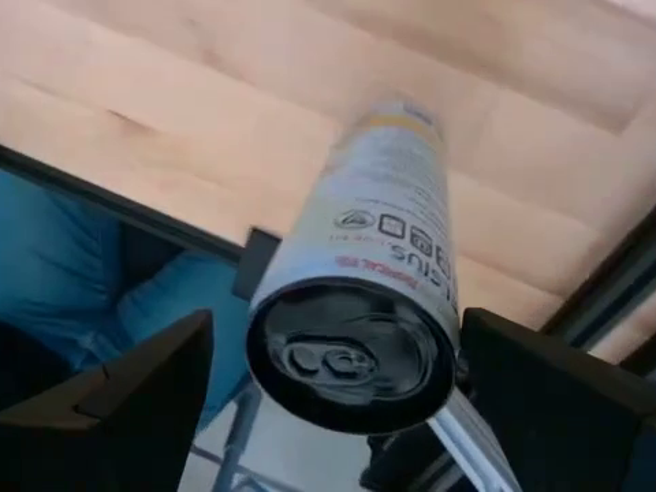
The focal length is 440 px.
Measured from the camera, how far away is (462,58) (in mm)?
207

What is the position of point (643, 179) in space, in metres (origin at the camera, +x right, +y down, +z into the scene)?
(0.151, -0.032, 0.222)

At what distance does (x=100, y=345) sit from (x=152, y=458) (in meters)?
0.650

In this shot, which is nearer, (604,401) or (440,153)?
(604,401)

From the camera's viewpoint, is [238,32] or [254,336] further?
[238,32]

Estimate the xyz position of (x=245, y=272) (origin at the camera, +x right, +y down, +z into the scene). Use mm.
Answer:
(-55, 17, 287)

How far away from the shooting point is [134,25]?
22.4 cm

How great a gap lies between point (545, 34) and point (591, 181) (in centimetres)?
7.5

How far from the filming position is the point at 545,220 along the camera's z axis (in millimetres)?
242

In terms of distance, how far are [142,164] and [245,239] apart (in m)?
0.079

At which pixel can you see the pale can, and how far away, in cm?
(366, 260), 9.9 cm

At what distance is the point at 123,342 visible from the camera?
0.636 metres

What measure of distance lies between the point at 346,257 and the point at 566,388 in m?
0.048

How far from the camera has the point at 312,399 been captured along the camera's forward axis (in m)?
0.108

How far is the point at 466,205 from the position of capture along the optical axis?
0.804ft

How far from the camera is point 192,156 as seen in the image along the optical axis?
0.260m

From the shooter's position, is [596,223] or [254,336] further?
[596,223]

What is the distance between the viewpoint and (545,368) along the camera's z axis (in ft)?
0.255
